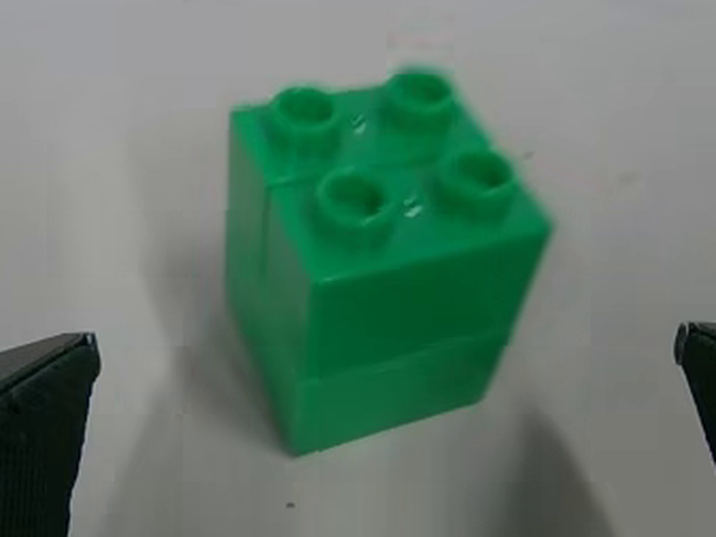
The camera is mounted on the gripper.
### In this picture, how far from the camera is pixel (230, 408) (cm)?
12.6 cm.

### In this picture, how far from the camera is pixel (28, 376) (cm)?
7.8 cm.

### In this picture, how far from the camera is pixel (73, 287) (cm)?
13.8 cm.

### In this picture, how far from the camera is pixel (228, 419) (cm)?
12.5 cm.

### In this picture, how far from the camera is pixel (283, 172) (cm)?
10.4 cm.

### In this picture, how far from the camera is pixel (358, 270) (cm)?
9.6 cm.

